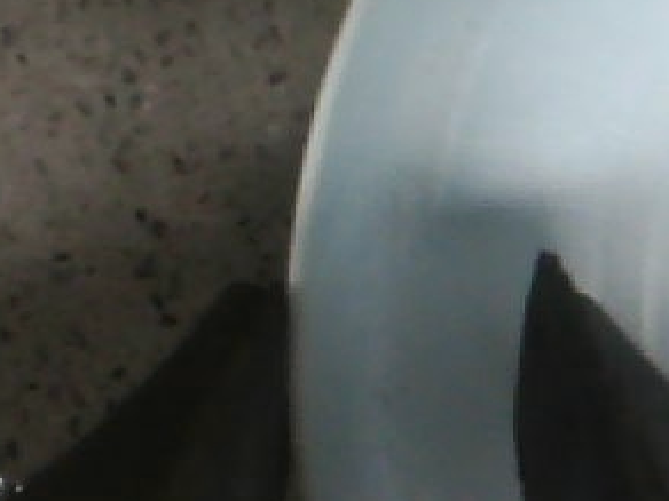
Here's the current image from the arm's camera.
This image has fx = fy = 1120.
point (303,188) camera distance (cm)	12.6
point (489,401) z distance from camera (cm)	13.2
point (337,83) camera depth (cm)	12.4
sensor-to-point (37,120) distance (cm)	13.2
point (145,24) z distance from camera (cm)	13.1
point (221,19) depth from viewpoint (cm)	13.1
point (79,314) camera range (cm)	13.4
